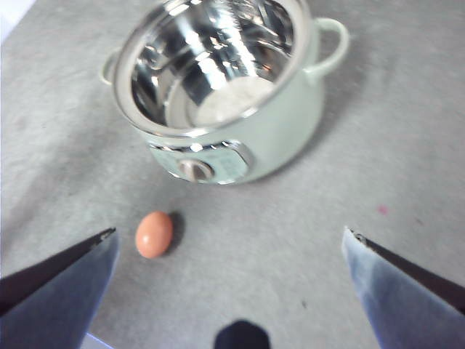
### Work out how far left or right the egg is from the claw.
The side-to-side move that centers the gripper on the egg is 10.2 centimetres left.

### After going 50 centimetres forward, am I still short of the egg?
No.

